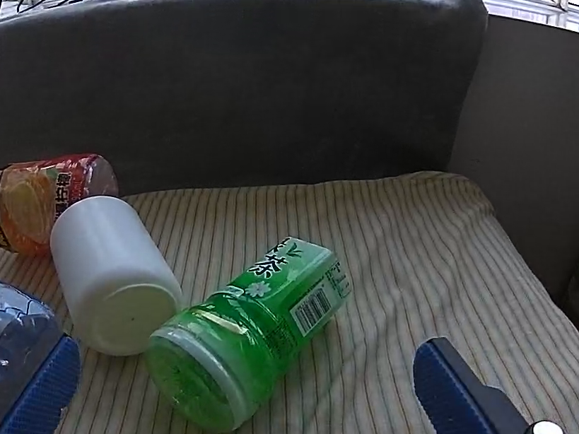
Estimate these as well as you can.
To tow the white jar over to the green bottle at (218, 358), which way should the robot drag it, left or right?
Right.
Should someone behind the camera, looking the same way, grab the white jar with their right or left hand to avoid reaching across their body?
Left.
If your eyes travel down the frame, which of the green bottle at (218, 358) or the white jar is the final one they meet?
The green bottle.
